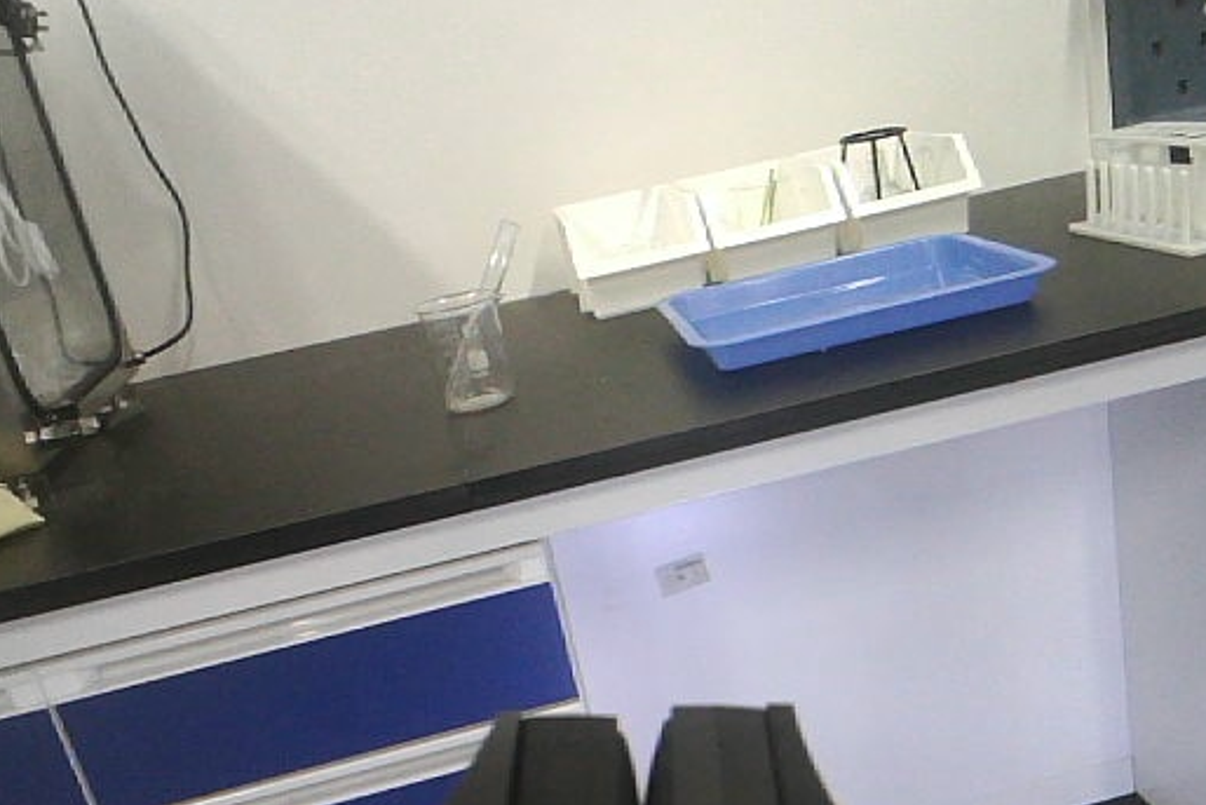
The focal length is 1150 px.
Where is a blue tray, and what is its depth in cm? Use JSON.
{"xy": [766, 308], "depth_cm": 117.8}
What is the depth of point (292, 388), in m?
1.291
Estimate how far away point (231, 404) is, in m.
1.272
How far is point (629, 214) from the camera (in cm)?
147.5
